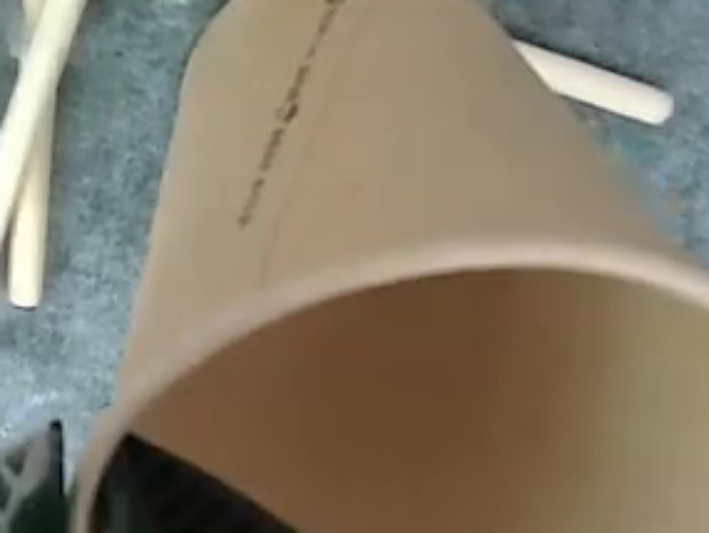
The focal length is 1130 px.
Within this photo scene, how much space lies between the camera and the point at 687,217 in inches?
8.18

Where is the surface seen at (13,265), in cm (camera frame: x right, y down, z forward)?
(-5.8, 0.0, 18.8)

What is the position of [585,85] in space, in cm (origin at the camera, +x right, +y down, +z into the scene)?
(3.6, -2.9, 18.9)

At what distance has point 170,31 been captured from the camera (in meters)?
0.176

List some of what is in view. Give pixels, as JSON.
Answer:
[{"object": "held cup", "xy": [446, 364]}]

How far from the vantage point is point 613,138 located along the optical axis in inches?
7.84

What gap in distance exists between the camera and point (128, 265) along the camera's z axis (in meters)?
0.194

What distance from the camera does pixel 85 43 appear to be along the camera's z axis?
0.173 m

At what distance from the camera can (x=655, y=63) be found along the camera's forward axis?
0.194 metres

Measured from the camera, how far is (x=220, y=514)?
112 millimetres

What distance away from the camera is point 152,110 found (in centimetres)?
18.2
